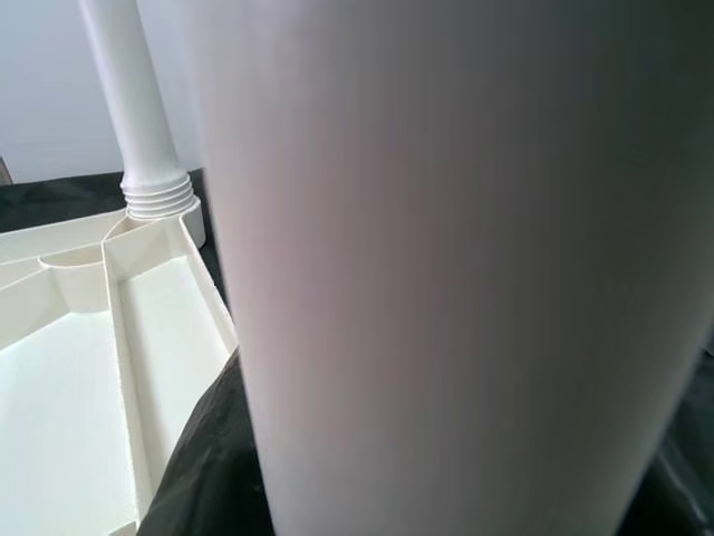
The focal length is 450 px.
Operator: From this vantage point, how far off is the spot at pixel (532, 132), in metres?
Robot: Looks like 0.04 metres.
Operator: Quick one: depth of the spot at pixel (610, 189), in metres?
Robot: Approximately 0.04 metres.
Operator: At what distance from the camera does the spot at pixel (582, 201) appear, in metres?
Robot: It's roughly 0.04 metres from the lens.
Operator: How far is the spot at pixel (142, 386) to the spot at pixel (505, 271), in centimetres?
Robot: ~22 centimetres
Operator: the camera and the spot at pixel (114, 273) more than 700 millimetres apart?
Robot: No
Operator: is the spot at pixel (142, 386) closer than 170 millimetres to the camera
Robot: No
